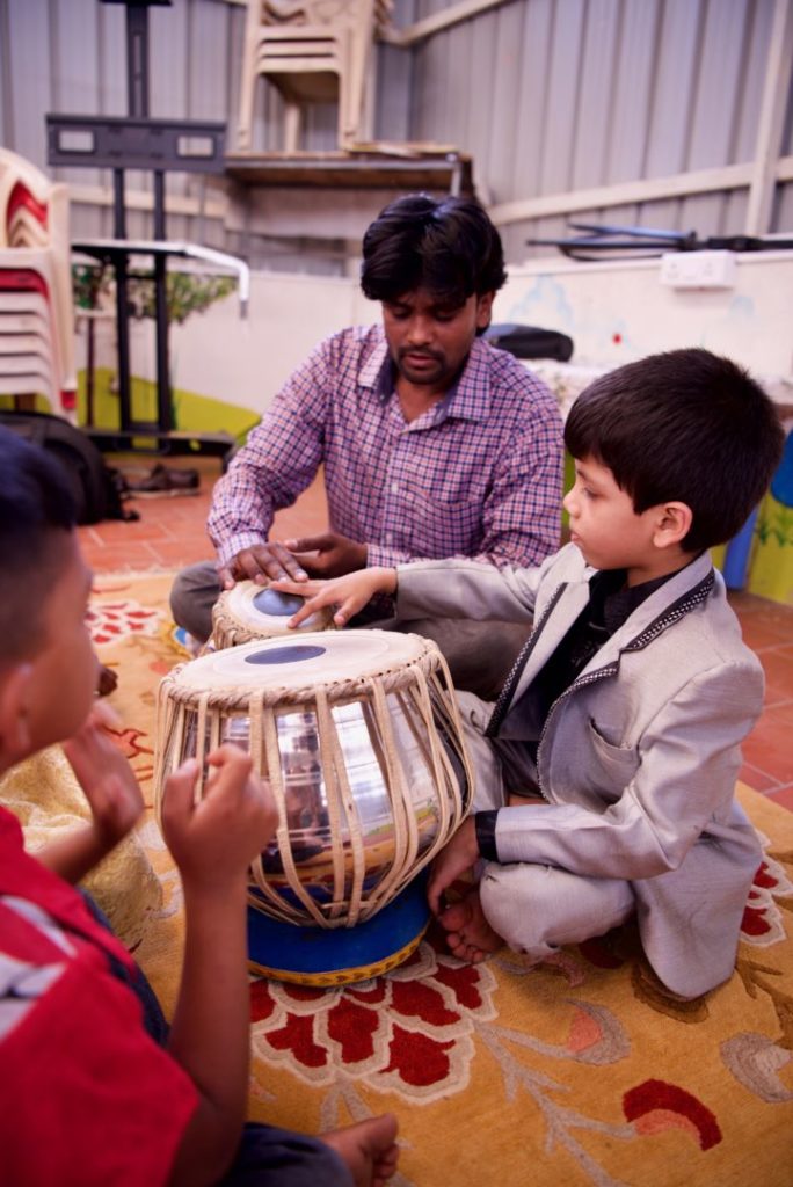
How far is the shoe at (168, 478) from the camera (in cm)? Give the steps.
Opposite edges: (128, 484), (199, 484)
Physical span across the line of sight ≈ 35.4 cm
Span in the image = 199 − 128 = 71 px
Focal length ≈ 870 px
Depth = focal length × physical span ÷ span in the image = 870 × 35.4 ÷ 71 = 433.8 cm
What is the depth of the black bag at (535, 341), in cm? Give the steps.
Opposite edges: (485, 335), (574, 350)
Physical span across the line of sight ≈ 35.0 cm
Span in the image = √((574 − 485)² + (350 − 335)²) = 90 px
Depth = focal length × physical span ÷ span in the image = 870 × 35.0 ÷ 90 = 338.3 cm
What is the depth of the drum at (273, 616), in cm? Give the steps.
Opposite edges: (207, 642), (331, 618)
Physical span across the line of sight ≈ 20.2 cm
Span in the image = √((331 − 207)² + (642 − 618)²) = 126 px
Depth = focal length × physical span ÷ span in the image = 870 × 20.2 ÷ 126 = 139.5 cm
